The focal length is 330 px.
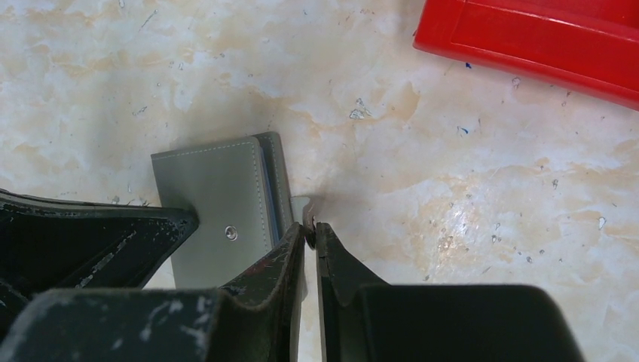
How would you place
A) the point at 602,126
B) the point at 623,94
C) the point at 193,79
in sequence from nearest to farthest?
the point at 623,94
the point at 602,126
the point at 193,79

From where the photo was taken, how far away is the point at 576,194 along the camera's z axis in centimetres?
16.9

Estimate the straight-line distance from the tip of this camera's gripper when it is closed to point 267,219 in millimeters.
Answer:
39

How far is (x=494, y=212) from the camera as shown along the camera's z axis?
177mm

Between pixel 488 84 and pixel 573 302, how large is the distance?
126mm

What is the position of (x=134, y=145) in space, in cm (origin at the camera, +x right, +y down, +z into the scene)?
(-12.2, -2.4, 21.3)

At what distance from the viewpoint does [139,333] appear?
31mm

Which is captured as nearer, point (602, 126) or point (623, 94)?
point (623, 94)

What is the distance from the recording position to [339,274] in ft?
0.285

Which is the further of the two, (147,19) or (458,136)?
(147,19)

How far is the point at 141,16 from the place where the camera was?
0.205m

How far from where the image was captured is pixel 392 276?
0.190m

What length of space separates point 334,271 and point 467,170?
0.399ft

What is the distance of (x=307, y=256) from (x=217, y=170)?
7.4 cm

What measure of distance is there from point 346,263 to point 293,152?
110 mm

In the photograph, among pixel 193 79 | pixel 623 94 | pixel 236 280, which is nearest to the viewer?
pixel 236 280

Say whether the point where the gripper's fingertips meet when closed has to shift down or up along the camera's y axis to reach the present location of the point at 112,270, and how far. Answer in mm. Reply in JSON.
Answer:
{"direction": "down", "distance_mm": 21}

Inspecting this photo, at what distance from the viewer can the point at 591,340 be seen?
173 mm

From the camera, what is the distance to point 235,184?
0.183 m

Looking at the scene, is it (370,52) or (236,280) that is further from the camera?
(370,52)

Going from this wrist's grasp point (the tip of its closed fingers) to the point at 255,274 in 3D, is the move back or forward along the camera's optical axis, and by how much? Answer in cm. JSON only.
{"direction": "back", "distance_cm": 6.1}

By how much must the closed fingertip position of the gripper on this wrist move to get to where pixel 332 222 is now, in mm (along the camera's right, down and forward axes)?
(12, 3, 45)

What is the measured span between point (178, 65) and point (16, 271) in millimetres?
136

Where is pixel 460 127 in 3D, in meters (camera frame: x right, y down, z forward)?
(0.077, -0.030, 0.176)

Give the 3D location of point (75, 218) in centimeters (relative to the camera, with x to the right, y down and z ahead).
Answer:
(-10.6, 1.5, 13.9)

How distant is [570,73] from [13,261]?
23.8 centimetres

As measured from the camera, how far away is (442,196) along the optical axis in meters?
0.181
